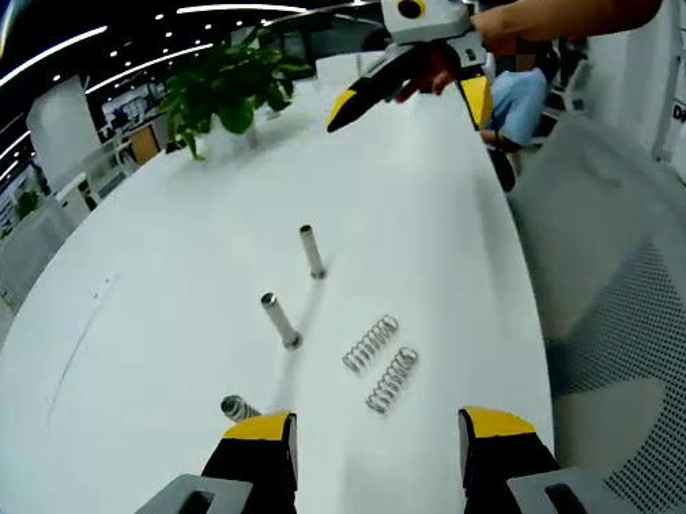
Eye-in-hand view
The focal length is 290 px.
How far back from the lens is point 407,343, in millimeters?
In this image, the depth of point 407,343 is roughly 221 mm.
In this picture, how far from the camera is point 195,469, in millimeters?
From where the picture was taken, point 195,469 is about 161 mm away.
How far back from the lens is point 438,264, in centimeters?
Point 438,264 has a depth from the camera of 27.9 cm.
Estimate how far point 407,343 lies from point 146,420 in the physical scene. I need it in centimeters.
Going straight from point 146,420 to point 407,343 covers 26.1 cm.
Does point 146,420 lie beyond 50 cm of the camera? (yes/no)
No
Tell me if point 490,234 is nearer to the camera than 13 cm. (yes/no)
No
